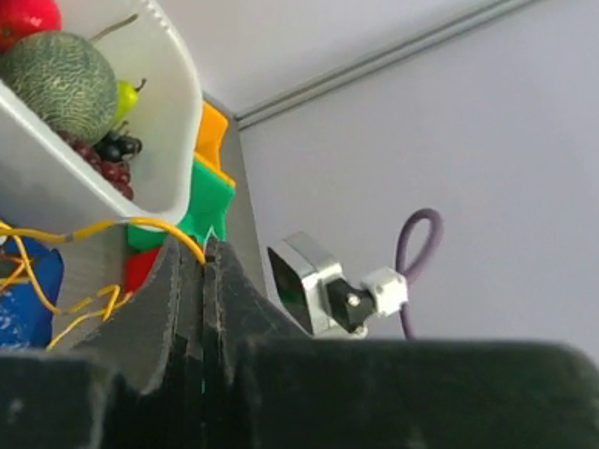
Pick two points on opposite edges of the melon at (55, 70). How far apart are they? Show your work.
Actual size ≈ 11.1 cm
Endpoints: (23, 38), (110, 125)
Size in the image = √((110 - 23)² + (125 - 38)²) = 123 px
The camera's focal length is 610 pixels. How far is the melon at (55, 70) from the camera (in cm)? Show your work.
Distance = focal length · actual size / size in the image = 610 · 11.1 / 123 = 55.0 cm
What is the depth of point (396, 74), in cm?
104.2
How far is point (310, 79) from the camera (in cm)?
110.5
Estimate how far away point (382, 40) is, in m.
1.029
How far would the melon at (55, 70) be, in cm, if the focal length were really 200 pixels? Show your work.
Distance = focal length · actual size / size in the image = 200 · 11.1 / 123 = 18.0 cm
